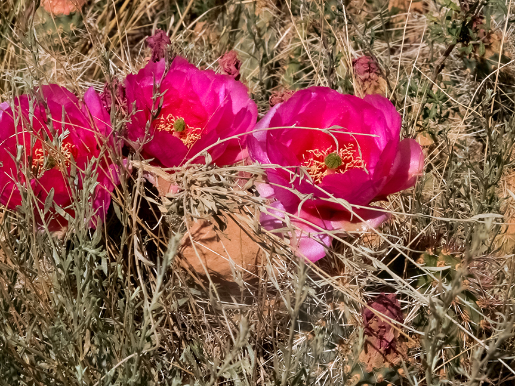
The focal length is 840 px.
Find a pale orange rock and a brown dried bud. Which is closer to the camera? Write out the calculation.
Pale orange rock: pixel (220, 252), depth ≈ 41.2 cm
Brown dried bud: pixel (369, 75), depth ≈ 47.8 cm
Compare the depths: 41.2 < 47.8
Closer to the camera: pale orange rock
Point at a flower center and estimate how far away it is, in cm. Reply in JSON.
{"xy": [332, 161], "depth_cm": 38.3}
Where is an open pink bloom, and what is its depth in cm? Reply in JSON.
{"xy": [331, 162], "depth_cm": 38.3}
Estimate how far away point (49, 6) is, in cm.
54.2
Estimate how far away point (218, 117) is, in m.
0.386
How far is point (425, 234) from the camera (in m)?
0.429
